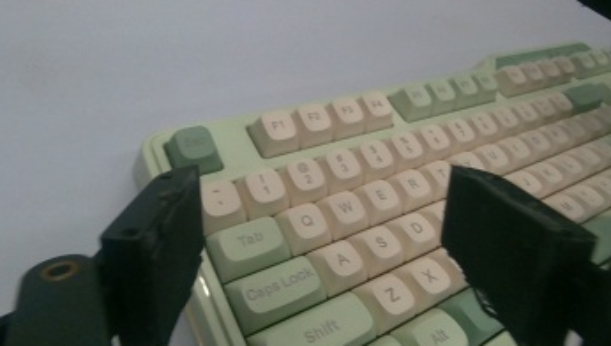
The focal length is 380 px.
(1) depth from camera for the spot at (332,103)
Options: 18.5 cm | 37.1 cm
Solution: 18.5 cm
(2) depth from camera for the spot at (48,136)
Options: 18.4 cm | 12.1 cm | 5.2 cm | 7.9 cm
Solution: 18.4 cm
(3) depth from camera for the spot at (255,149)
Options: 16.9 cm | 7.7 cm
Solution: 16.9 cm
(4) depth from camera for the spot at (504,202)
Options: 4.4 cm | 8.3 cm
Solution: 8.3 cm
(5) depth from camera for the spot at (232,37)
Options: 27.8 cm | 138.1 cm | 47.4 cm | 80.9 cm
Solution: 27.8 cm
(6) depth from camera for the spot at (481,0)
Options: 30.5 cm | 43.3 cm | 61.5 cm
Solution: 43.3 cm
